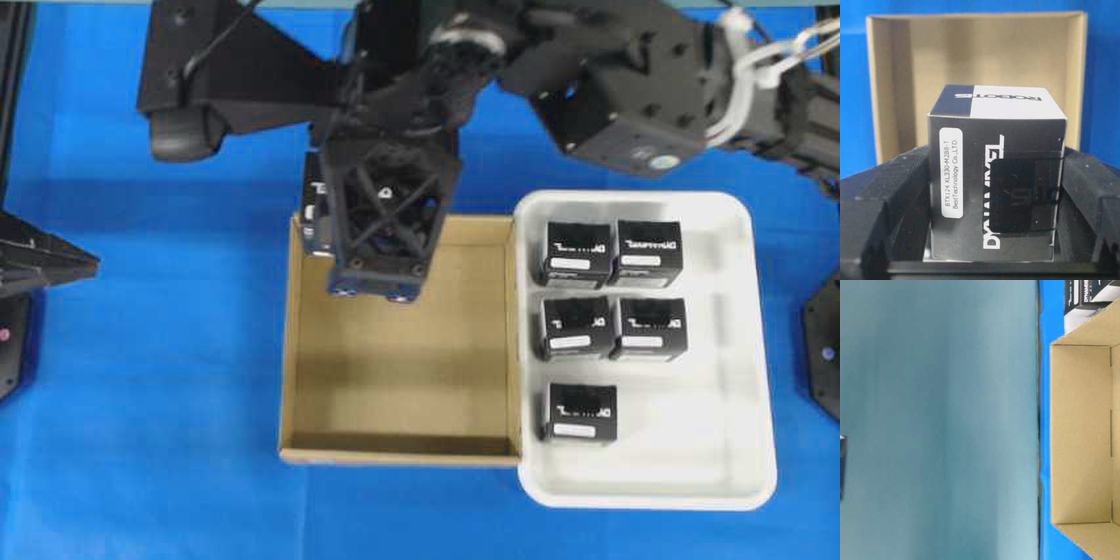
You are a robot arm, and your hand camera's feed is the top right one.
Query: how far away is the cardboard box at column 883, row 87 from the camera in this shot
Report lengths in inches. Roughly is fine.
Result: 16 in
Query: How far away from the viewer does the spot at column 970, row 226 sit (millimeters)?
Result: 134 mm
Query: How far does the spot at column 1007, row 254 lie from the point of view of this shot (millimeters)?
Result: 138 mm
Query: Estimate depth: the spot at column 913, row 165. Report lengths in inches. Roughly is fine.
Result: 5 in
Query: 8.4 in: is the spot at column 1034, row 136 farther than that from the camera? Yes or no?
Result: no
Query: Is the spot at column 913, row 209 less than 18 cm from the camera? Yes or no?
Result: yes
